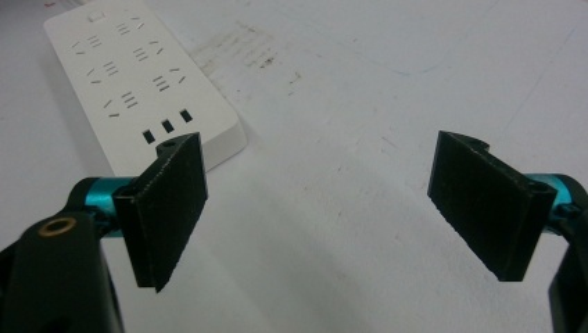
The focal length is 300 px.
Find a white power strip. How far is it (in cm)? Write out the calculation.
Location: (151, 100)
Edge pixels: (86, 115), (193, 63)
Size in pixels = √((193 - 86)² + (115 - 63)²) = 119 px
Actual size ≈ 8.5 cm
Distance = focal length · actual size / size in pixels = 300 · 8.5 / 119 = 21.4 cm
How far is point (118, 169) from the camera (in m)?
0.187
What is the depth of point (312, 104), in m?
0.244
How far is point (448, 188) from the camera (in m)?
0.098
